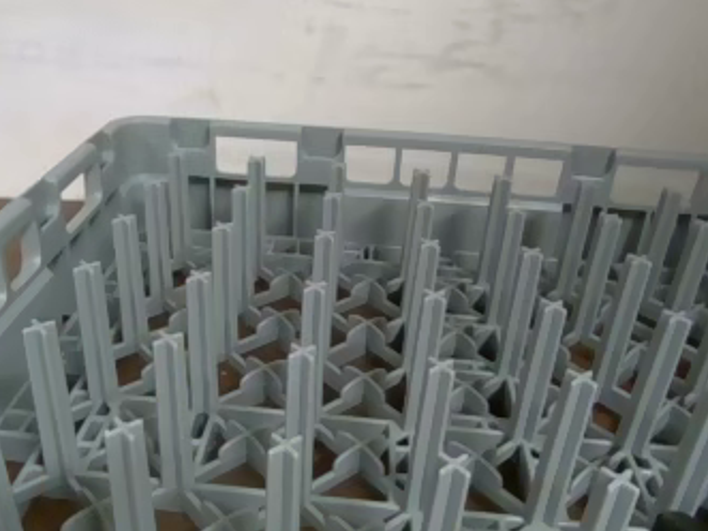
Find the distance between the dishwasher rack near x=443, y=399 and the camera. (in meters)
Approx. 0.265 metres
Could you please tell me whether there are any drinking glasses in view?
No, there are no drinking glasses in view.
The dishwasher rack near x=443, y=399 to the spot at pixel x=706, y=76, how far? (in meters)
Approx. 0.490 metres
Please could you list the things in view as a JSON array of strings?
["grey plastic dishwasher rack", "pale marked surface", "brown surface under the rack"]
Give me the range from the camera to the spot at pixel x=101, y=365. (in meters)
Approx. 0.331 metres
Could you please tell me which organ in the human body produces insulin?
The pancreas
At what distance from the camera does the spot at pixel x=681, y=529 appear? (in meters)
Approx. 0.088 metres
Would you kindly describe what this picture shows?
It shows a grey plastic dishwasher rack with rows of upright pegs and an open lattice base, in front of a pale, marked surface.
